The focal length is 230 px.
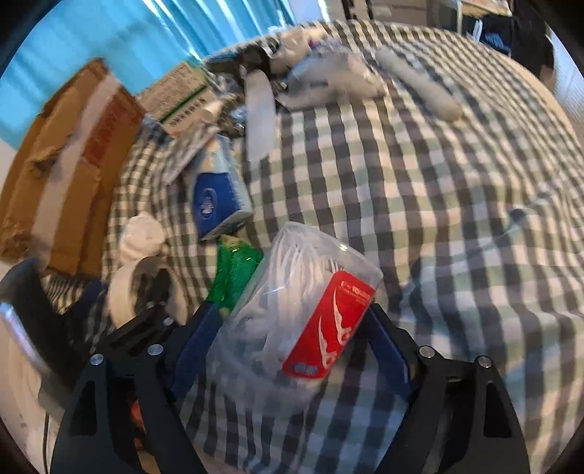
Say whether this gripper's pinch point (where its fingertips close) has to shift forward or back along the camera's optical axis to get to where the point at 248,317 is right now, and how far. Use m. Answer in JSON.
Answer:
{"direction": "back", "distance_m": 0.024}

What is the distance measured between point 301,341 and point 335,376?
3.2cm

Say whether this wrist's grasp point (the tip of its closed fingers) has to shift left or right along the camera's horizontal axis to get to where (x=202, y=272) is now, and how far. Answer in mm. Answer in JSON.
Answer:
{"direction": "left", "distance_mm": 76}

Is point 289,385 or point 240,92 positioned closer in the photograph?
point 289,385

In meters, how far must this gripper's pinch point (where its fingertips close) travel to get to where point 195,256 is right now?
0.099

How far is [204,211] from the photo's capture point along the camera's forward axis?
0.154m

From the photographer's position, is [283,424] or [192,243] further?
[192,243]

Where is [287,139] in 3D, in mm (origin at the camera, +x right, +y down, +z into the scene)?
(-4, -72, 144)

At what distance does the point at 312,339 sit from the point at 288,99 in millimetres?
163

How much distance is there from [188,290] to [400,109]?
23.3 centimetres

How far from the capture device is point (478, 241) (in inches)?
3.55

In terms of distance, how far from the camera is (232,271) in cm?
14.9

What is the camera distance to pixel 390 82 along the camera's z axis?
14.1cm

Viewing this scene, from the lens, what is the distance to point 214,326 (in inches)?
4.05

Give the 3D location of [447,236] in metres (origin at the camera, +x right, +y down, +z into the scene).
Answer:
(0.083, -0.003, 0.100)

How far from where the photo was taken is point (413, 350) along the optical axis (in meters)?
0.071

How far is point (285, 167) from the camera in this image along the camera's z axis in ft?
0.463

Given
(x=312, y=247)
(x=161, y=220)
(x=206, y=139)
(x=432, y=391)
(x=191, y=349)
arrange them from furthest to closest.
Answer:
(x=161, y=220) → (x=206, y=139) → (x=312, y=247) → (x=191, y=349) → (x=432, y=391)

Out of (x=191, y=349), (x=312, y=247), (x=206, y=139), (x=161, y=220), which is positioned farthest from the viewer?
(x=161, y=220)

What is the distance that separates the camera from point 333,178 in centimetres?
12.9

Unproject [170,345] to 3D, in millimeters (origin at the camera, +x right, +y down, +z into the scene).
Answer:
(-47, 40, 71)

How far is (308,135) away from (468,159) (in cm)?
10.9

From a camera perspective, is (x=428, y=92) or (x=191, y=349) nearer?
(x=191, y=349)

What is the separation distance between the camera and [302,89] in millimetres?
136

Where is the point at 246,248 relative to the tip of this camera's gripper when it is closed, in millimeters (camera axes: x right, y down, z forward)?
(-33, -33, 23)

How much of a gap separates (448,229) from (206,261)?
0.561 feet

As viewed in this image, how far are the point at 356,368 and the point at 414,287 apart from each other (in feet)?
0.167
